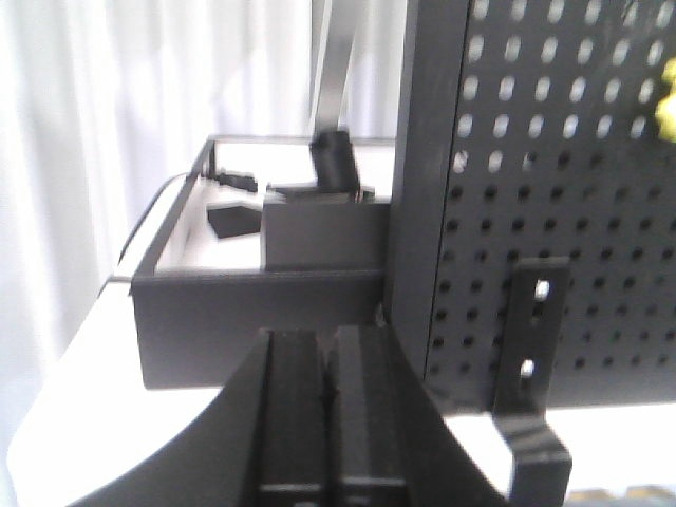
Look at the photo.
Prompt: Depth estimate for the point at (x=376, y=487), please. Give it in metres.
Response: 0.070 m

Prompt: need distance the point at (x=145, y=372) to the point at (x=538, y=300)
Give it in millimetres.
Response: 212 mm

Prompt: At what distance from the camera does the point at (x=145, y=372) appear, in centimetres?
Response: 29.1 cm

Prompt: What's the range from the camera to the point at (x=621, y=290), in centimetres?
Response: 26.4 cm

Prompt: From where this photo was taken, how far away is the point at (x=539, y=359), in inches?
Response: 10.6 in

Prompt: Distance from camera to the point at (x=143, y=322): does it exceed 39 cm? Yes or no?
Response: no

